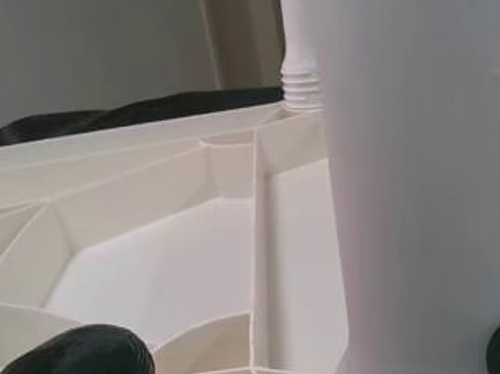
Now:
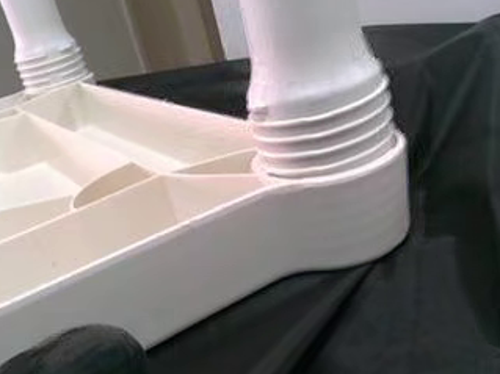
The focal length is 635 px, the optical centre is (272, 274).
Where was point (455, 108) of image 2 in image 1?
out of view
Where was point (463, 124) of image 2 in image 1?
out of view
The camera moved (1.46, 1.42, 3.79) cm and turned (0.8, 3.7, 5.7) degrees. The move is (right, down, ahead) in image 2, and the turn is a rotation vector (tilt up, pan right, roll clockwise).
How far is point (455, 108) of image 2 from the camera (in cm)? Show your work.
Match in image 1: out of view, so can't triangulate
Estimated depth ≈ 30.0 cm
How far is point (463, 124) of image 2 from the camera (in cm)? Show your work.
Match in image 1: out of view, so can't triangulate
Estimated depth ≈ 28.3 cm
